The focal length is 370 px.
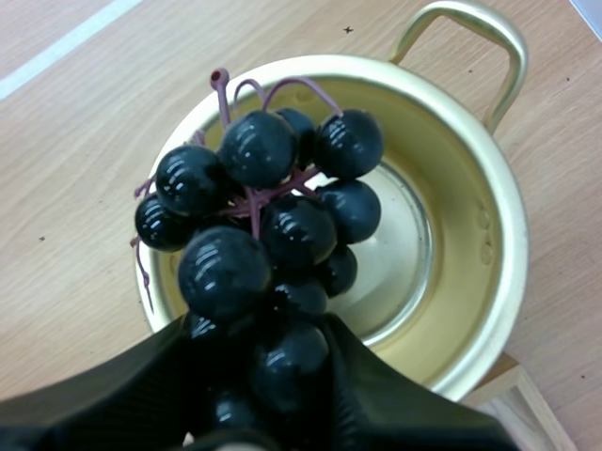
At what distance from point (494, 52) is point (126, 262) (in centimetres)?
26.5

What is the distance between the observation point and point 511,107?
218mm

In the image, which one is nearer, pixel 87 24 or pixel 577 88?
pixel 577 88

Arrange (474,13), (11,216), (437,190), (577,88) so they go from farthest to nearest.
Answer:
(11,216)
(577,88)
(437,190)
(474,13)

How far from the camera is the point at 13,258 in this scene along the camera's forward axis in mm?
244

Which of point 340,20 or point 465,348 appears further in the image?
point 340,20

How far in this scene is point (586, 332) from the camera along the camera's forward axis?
207mm

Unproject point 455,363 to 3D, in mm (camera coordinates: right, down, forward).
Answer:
(61, 54, 145)

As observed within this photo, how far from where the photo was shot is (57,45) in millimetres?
251

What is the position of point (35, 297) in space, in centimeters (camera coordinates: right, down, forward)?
(-17.8, 4.6, 24.0)

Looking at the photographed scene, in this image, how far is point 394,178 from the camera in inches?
8.58

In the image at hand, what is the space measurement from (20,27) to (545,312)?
1.277ft

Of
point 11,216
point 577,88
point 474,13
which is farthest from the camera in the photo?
point 11,216

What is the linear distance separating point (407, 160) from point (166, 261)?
134mm

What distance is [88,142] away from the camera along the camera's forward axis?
0.799 feet

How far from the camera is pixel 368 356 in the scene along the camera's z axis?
3.46 inches

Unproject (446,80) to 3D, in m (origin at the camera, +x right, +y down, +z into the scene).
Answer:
(0.087, -0.091, 0.223)

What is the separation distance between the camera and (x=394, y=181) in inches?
8.59

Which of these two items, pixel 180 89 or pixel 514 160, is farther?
pixel 180 89

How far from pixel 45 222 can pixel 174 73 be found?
0.13 m

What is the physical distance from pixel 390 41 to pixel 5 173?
0.27 metres

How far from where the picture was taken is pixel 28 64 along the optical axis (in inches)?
9.92

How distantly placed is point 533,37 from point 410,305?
17.9cm
